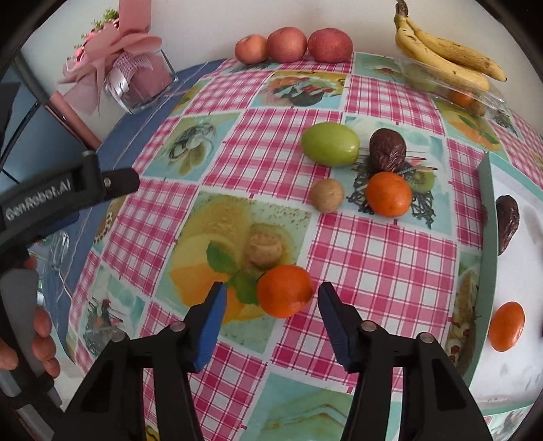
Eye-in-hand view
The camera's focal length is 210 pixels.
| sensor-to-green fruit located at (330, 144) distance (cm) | 14.8 |
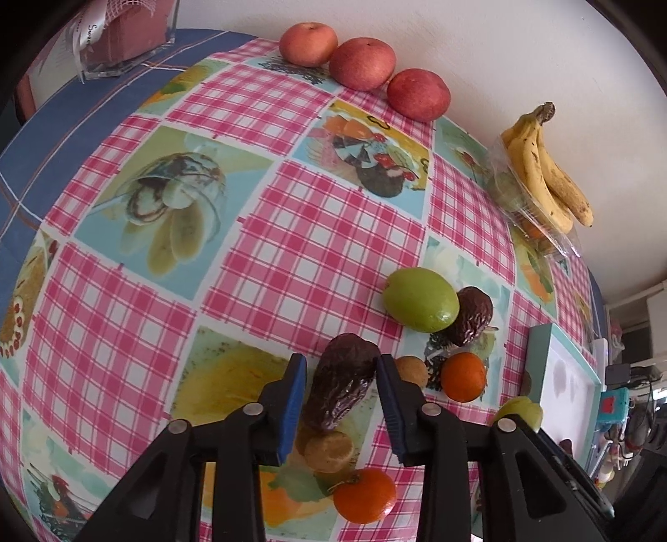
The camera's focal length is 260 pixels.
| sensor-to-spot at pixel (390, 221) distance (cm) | 18.4 |
